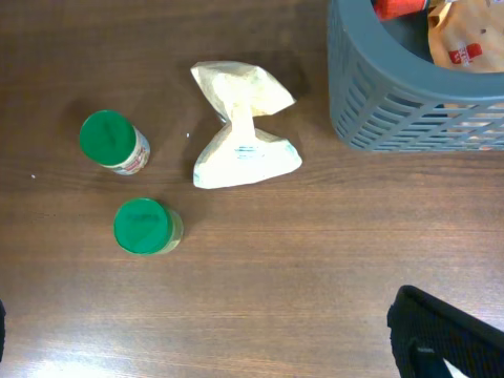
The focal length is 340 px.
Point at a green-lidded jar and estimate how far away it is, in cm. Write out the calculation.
Position in the image: (147, 222)
Endpoints: (148, 198), (148, 254)
Apparent size = 254 − 198 = 56 px
Actual size ≈ 6.3 cm
Depth = focal length × actual size ÷ apparent size = 340 × 6.3 ÷ 56 = 38.2 cm
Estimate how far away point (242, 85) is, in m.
0.416
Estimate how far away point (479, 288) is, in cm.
40.5
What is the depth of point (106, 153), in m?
0.415
